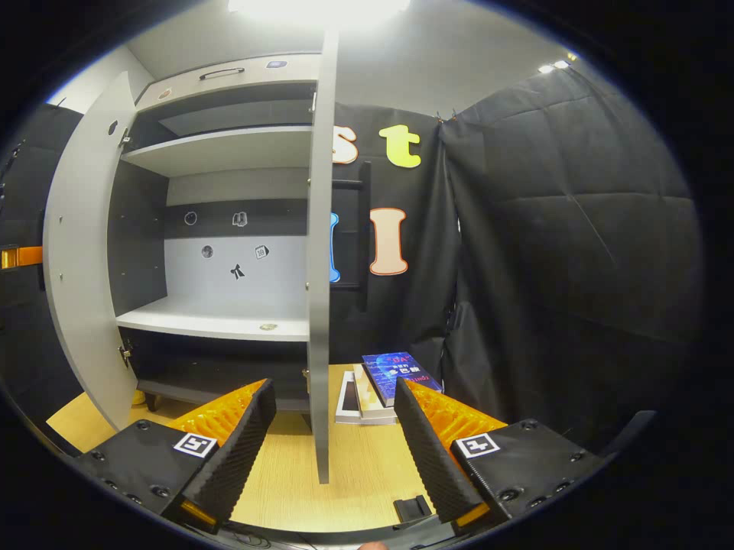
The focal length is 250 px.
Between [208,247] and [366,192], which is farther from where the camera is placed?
[208,247]

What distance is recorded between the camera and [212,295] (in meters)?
0.630

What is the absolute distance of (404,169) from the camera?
3.440 feet

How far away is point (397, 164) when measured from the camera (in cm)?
104.2

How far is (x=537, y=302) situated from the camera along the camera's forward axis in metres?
0.662

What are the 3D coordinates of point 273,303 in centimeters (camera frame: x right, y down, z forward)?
(-26.9, 9.4, 66.7)

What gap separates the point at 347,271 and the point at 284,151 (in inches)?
23.10

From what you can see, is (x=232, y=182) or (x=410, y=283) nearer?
(x=232, y=182)

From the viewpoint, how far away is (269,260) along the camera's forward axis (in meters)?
0.681

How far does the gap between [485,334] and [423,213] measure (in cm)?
66.4

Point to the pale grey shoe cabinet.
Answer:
(221, 149)

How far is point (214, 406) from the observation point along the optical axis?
0.293ft

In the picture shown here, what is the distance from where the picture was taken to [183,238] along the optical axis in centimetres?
58.4

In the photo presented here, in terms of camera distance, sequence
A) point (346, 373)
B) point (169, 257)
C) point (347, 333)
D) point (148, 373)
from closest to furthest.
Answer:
point (148, 373) → point (169, 257) → point (346, 373) → point (347, 333)

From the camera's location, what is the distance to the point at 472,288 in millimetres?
1008

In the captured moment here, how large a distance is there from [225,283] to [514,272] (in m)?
0.958

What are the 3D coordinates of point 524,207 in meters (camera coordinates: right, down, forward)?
(0.528, -0.252, 0.663)

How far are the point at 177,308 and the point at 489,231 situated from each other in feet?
3.568

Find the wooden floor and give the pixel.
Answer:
(290, 473)
